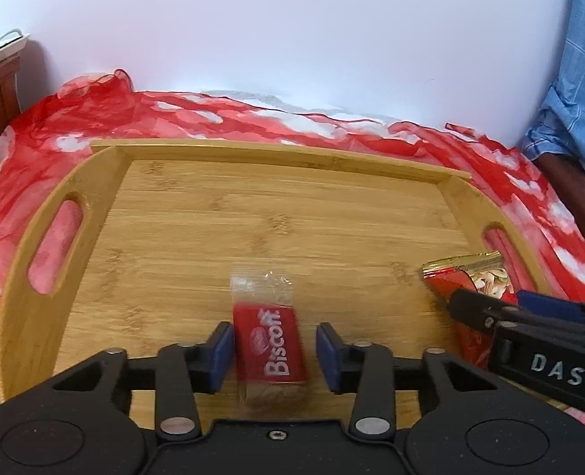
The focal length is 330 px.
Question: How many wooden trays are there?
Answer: There is one wooden tray.

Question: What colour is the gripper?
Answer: The gripper is black.

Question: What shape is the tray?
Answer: Rectangular with rounded corners.

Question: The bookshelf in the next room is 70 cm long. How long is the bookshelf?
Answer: 70 cm

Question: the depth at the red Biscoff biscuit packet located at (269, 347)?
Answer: About 16.2 cm.

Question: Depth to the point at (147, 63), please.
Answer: About 44.1 cm.

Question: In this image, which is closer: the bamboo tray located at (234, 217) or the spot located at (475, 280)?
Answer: The spot located at (475, 280).

